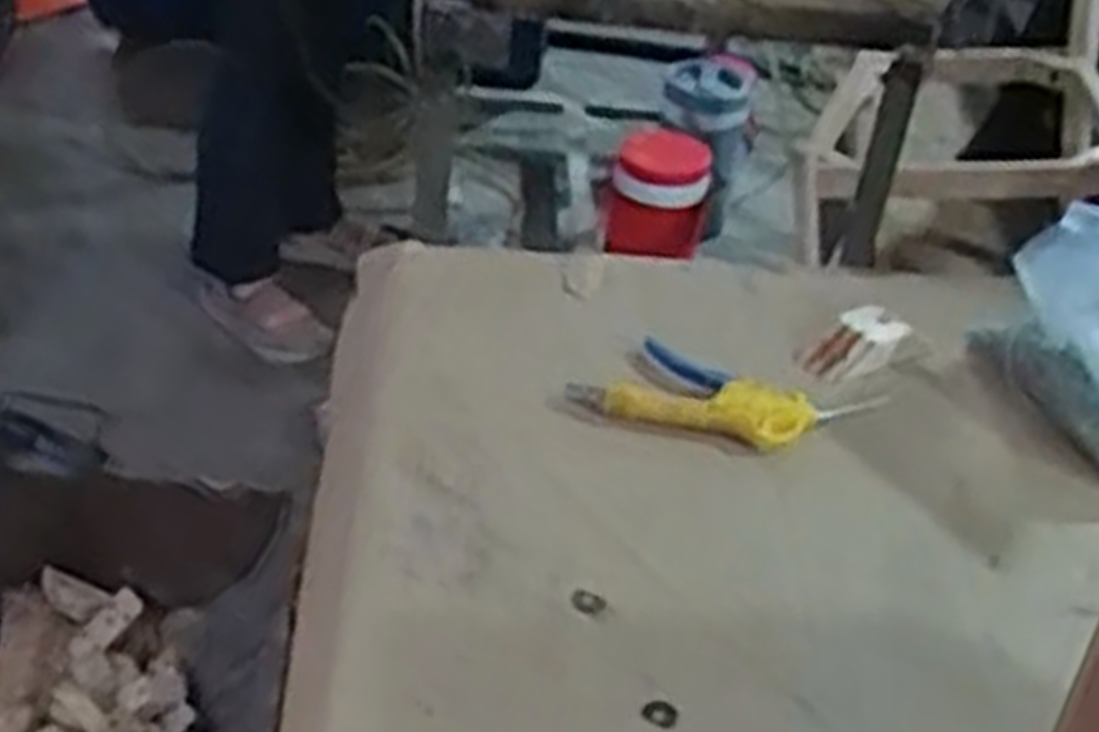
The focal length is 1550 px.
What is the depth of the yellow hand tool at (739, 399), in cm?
97.1
